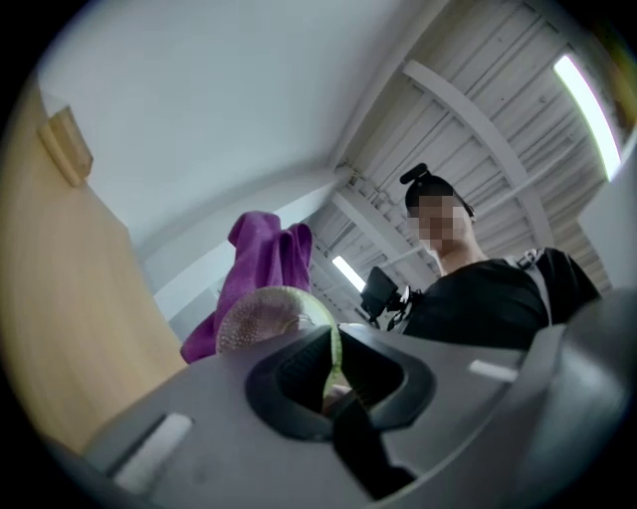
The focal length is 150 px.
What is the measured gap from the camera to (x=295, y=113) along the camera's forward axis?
2.333ft

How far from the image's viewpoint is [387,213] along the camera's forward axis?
180.7 cm

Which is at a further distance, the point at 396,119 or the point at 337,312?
the point at 337,312

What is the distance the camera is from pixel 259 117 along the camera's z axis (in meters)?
0.59

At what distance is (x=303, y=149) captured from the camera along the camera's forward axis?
3.484 feet

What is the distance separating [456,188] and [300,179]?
1527mm

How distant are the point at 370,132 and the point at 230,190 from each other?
4.697 ft

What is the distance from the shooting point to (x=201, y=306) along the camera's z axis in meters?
1.29

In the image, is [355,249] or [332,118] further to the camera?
[355,249]

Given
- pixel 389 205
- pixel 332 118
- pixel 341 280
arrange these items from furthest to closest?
1. pixel 341 280
2. pixel 389 205
3. pixel 332 118

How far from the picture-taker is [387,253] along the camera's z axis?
1.84m

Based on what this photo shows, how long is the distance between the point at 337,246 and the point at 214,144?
2441mm

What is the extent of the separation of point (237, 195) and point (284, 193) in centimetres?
37.5

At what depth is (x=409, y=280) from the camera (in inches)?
76.03

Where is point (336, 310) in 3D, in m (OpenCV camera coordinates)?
(0.321, 1.629, 3.930)

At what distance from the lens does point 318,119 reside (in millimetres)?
872

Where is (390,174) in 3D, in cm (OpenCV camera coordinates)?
(72.1, -85.1, 147.0)

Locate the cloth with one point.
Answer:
(259, 259)
